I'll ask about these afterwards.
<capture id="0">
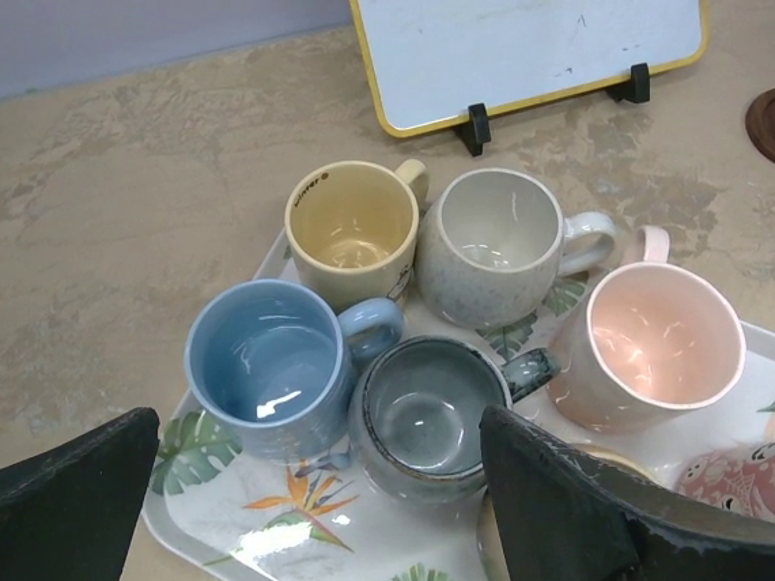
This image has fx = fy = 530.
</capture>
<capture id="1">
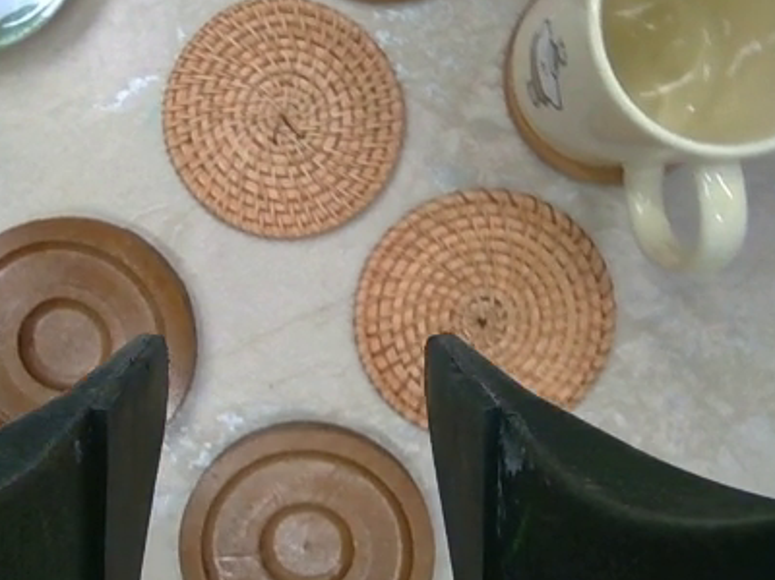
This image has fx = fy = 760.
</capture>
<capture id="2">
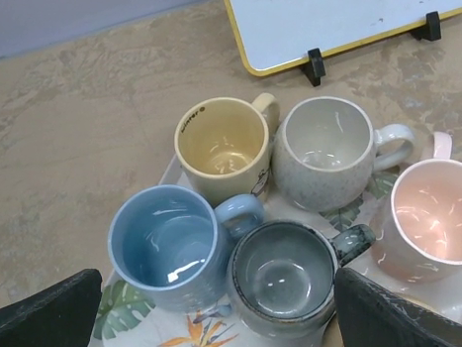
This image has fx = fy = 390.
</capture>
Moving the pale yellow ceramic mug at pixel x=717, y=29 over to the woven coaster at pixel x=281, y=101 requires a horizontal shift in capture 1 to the left.
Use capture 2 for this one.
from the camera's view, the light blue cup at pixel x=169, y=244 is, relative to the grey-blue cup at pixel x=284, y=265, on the left.
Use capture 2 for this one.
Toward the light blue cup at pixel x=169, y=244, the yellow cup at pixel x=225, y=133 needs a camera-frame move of 5.5 cm left, 10.7 cm down and 1.4 cm forward.
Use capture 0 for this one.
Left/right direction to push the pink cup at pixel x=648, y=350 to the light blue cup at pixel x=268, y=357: left.
